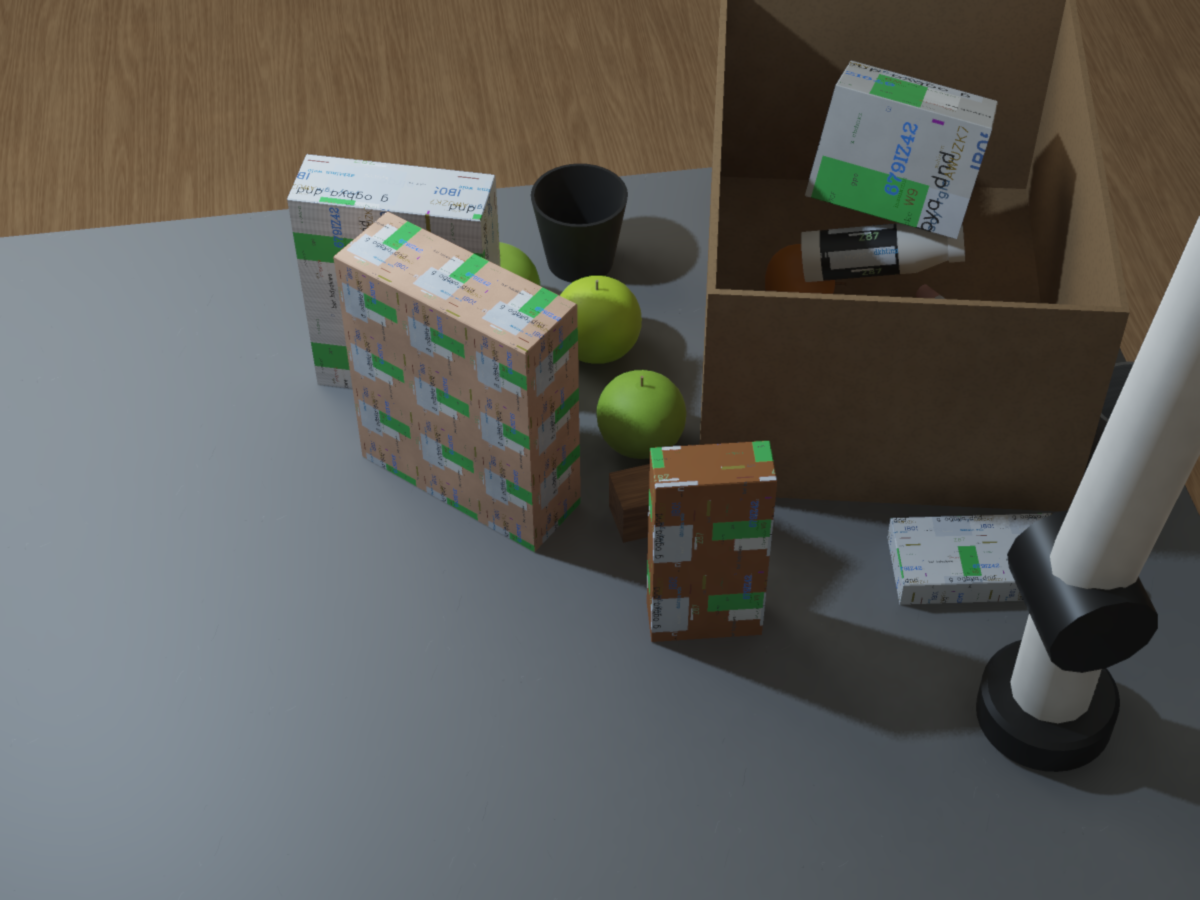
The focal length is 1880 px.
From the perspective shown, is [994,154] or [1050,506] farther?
[994,154]

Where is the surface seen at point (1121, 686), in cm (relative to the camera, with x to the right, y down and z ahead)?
(38.5, 17.5, 139.2)

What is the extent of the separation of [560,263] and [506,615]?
0.37 metres

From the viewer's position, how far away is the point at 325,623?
4.701 feet

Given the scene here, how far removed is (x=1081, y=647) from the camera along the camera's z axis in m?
1.24

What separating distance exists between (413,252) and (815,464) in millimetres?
358

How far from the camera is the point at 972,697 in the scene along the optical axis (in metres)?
1.39

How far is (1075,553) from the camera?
1.21 meters

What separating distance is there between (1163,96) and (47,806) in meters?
2.17

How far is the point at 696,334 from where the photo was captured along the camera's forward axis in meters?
1.64

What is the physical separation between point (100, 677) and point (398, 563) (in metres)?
0.24

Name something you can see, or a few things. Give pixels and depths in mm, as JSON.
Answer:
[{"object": "block", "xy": [630, 501], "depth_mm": 1461}]

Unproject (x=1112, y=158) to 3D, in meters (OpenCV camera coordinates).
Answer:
(0.763, -0.434, 2.807)

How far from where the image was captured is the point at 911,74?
1.68 m

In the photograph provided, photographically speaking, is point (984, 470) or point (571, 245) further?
point (571, 245)

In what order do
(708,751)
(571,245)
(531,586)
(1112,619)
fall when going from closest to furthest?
1. (1112,619)
2. (708,751)
3. (531,586)
4. (571,245)

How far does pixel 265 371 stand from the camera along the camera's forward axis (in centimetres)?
161.4

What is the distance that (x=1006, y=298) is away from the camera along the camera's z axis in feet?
5.47
